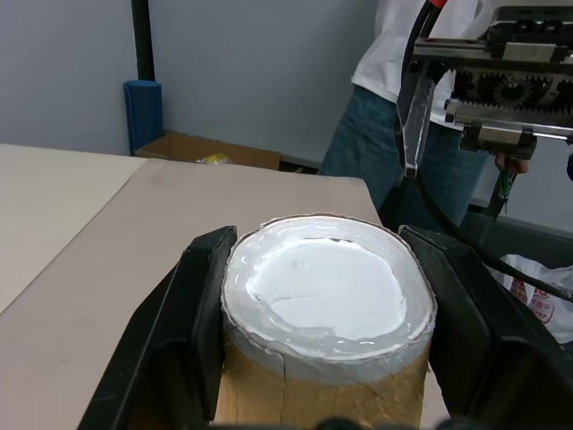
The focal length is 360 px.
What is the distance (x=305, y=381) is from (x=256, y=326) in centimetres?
1.3

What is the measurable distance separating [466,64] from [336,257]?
0.133 m

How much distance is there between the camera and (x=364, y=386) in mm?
64

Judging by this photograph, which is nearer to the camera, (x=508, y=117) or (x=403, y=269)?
(x=403, y=269)

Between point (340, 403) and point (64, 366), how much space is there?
0.912 ft

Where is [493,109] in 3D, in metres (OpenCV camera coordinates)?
(0.102, -0.053, 0.170)

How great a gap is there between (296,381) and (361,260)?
0.034m

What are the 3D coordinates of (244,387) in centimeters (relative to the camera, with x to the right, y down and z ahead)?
(-0.8, 3.5, 7.2)

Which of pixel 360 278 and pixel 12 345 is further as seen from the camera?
pixel 12 345

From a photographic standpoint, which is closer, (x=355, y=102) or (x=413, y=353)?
(x=413, y=353)

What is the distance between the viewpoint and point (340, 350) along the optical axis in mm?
63

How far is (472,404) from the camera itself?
6.4 cm

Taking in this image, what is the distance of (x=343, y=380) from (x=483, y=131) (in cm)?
16.3

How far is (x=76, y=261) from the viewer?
14.69 inches

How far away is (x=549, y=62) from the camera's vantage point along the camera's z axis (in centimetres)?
14.9

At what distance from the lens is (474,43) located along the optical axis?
16.2 cm

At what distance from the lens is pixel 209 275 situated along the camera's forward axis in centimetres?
7.3

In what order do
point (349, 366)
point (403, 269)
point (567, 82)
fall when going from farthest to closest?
point (567, 82) > point (403, 269) > point (349, 366)

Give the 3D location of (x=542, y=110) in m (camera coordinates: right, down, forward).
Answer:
(0.119, -0.050, 0.161)

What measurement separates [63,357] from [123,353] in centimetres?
26.9

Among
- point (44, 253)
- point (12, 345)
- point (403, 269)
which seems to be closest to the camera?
point (403, 269)

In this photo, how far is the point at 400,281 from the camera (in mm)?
80

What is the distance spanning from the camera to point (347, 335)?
0.067 meters
